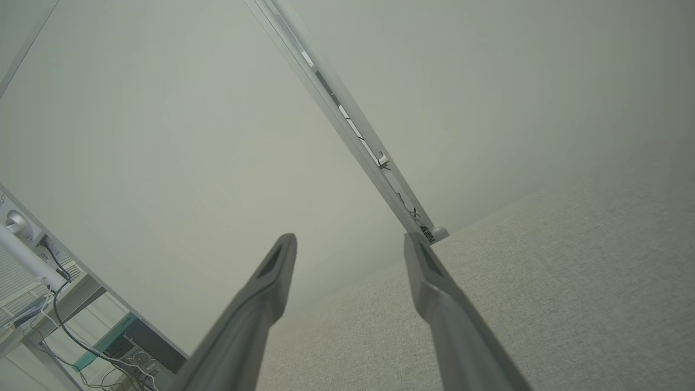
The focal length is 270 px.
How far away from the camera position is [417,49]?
22.72 inches

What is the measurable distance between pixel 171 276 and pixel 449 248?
893mm

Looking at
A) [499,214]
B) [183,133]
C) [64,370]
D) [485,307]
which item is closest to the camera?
[485,307]

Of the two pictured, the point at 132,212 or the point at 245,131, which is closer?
the point at 245,131

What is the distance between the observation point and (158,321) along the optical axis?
3.153 ft

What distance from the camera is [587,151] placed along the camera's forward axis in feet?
1.987

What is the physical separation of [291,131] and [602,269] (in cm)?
63.5

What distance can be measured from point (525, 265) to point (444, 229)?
446 mm

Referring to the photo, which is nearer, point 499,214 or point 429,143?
point 499,214

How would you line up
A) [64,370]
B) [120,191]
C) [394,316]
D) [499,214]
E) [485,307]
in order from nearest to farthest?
[485,307] < [394,316] < [499,214] < [120,191] < [64,370]

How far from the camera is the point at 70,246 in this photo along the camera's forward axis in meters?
0.882

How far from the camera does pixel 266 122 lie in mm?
675

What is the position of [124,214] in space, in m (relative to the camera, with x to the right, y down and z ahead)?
(-0.688, -0.003, 0.813)

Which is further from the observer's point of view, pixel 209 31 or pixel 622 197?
pixel 209 31

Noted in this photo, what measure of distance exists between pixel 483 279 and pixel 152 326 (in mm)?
1152

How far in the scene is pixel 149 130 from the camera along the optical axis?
0.713 m

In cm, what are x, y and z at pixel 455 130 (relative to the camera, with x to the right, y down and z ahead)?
(25.5, -20.1, 63.0)

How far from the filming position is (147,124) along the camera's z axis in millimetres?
707

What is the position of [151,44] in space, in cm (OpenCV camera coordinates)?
(-47.7, -41.7, 63.3)

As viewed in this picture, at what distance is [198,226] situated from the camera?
80.3 centimetres

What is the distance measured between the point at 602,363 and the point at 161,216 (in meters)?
0.975

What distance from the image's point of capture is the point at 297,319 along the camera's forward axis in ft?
1.729

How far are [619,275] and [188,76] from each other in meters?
0.858
